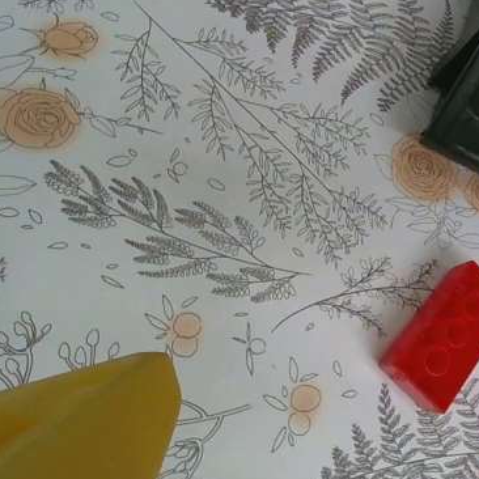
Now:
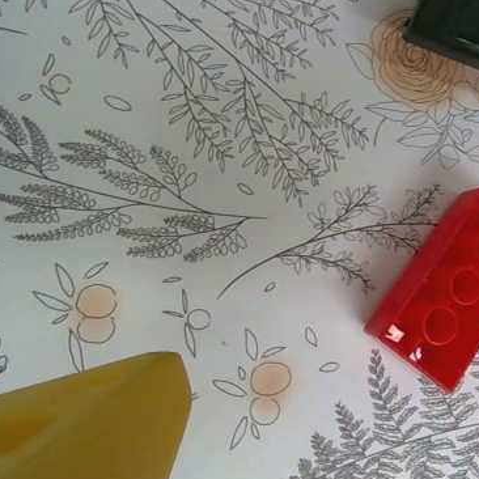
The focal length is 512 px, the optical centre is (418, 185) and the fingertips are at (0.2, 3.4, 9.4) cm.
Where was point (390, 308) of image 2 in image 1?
[397, 350]
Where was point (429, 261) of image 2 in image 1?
[427, 317]
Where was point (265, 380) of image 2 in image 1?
[301, 399]
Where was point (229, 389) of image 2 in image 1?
[275, 403]
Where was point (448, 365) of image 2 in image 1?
[442, 393]
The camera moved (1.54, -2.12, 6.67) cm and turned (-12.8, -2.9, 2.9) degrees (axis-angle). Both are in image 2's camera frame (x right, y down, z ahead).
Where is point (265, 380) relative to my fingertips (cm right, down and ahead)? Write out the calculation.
Match in image 1: (301, 399)
Lens distortion: small
Without the rotation = (301, 399) rotated by (12.8, 2.9, -2.9) degrees = (342, 277)
Shift in y = 277 - 380 = -103 px
Pixels from centre = 277 - 185 = 92 px
Depth = (focal length × move down - pixels from centre × move ahead) / shift = (512 × (-2.12) - 92 × 6.67) / (-103) = (-1085.44 - 613.64) / (-103) = -1699.08 / (-103) = 16.5 cm
Right of the camera = (x - centre x) × depth / focal length = (265 - 418) × 16.5 / 512 = -4.9 cm
Down from the camera = (y - centre y) × depth / focal length = (380 - 185) × 16.5 / 512 = 6.3 cm
Offset = (right, down, depth) - fingertips = (-4.9, 6.3, 16.5) - (0.2, 3.4, 9.4) = (-5.1, 2.9, 7.1) cm
Is that point where the fingertips would close? no
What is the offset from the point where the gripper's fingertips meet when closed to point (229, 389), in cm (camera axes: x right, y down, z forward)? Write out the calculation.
Match in image 1: (275, 403)
Lens distortion: small
Without the rotation = (275, 403) rotated by (12.8, 2.9, -2.9) degrees = (319, 282)
Shift in y = 282 - 389 = -107 px
Pixels from centre = 282 - 185 = 97 px
Depth = (focal length × move down - pixels from centre × move ahead) / shift = (512 × (-2.12) - 97 × 6.67) / (-107) = (-1085.44 - 646.99) / (-107) = -1732.43 / (-107) = 16.2 cm
Right of the camera = (x - centre x) × depth / focal length = (229 - 418) × 16.2 / 512 = -6.0 cm
Down from the camera = (y - centre y) × depth / focal length = (389 - 185) × 16.2 / 512 = 6.5 cm
Offset = (right, down, depth) - fingertips = (-6.0, 6.5, 16.2) - (0.2, 3.4, 9.4) = (-6.2, 3.1, 6.8) cm
Is that point where the fingertips would close? no
